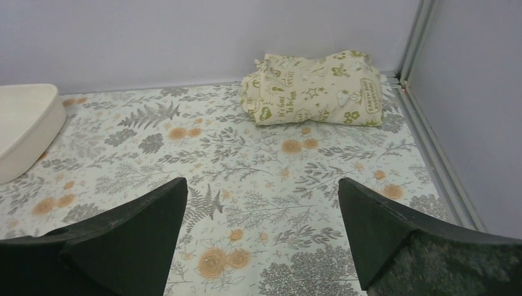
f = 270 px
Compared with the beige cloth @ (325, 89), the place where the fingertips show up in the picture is lower.
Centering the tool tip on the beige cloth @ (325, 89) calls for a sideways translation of 12 centimeters right.
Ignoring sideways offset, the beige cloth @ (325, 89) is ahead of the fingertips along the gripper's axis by 36 centimeters.
